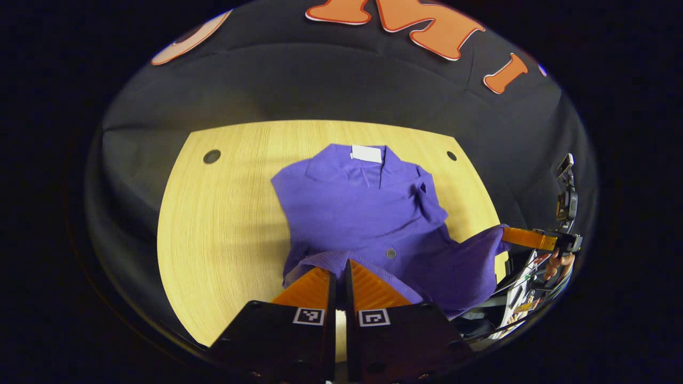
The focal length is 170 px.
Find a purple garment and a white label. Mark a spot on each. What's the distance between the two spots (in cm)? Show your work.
Purple garment: pixel (364, 212), depth ~ 37.2 cm
White label: pixel (368, 153), depth ~ 46.6 cm
Difference across the image ~ 17.9 cm
Depth difference = 46.6 - 37.2 = 9.4 cm
Distance = sqrt(difference across the image**2 + depth difference**2) = sqrt(17.9**2 + 9.4**2) = 20.2 cm
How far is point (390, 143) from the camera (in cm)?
52.0
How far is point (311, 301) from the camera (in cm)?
8.3
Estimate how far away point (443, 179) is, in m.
0.491
